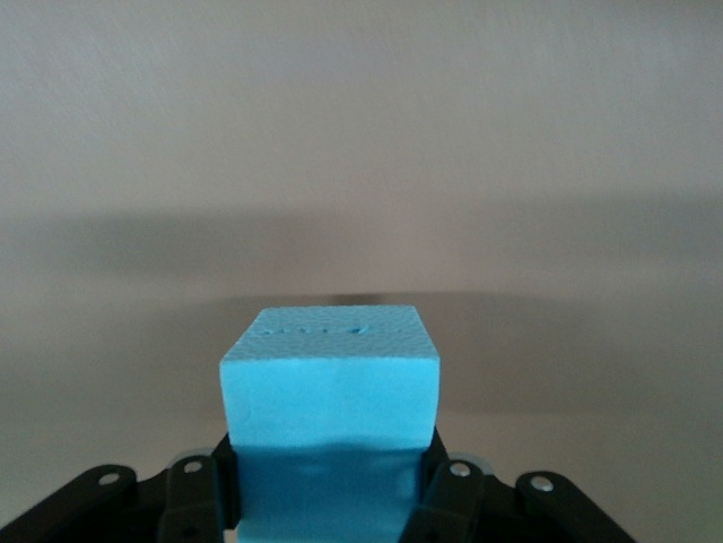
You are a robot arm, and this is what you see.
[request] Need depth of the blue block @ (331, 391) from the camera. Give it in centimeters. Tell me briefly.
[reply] About 11.4 centimeters from the camera.
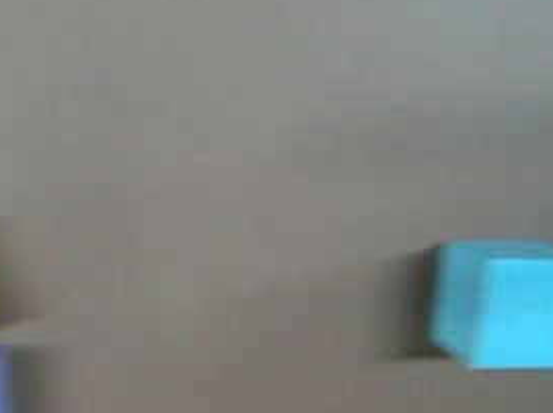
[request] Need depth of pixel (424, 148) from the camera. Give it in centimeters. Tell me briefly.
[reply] About 47.5 centimeters from the camera.
